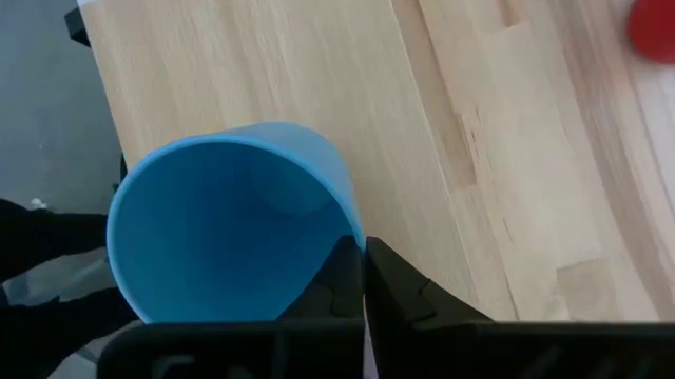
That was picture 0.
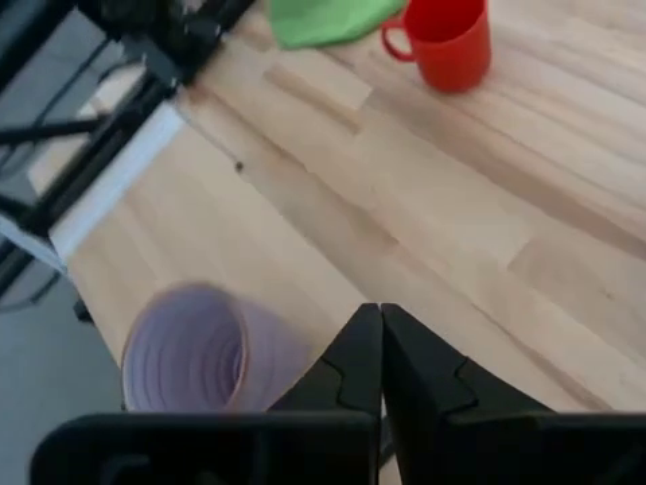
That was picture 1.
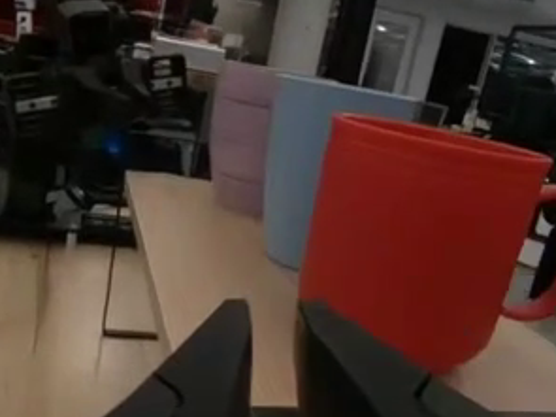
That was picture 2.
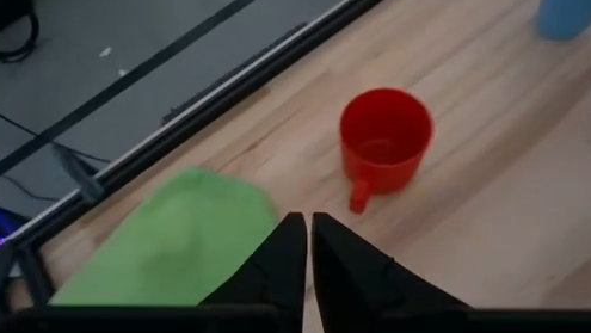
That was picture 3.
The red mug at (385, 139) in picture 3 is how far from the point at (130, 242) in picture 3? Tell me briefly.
About 30.7 cm.
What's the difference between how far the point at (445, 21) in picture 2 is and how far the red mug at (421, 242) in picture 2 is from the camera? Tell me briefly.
Roughly 485.3 cm farther from the camera.
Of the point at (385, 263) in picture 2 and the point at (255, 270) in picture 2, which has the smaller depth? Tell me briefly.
It's the point at (385, 263) in picture 2.
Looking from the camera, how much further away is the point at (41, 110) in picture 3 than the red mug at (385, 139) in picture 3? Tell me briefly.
Around 122.3 cm, I think.
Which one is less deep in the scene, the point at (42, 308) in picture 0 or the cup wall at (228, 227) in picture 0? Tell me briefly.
It looks like the cup wall at (228, 227) in picture 0 is nearer.
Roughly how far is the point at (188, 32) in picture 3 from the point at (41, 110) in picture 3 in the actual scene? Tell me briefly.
It's about 75.0 cm.
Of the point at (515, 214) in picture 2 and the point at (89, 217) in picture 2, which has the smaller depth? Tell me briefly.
The point at (515, 214) in picture 2 is closer.
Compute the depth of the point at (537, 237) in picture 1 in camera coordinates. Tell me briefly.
41.6 cm or so.
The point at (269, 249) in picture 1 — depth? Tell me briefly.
About 36.6 cm.
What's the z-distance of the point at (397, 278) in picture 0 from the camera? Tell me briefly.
It's 7.7 cm away.
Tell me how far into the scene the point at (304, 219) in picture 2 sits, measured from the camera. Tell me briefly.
Maybe 34.0 cm.
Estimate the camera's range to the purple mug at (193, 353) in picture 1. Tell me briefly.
Maybe 28.6 cm.
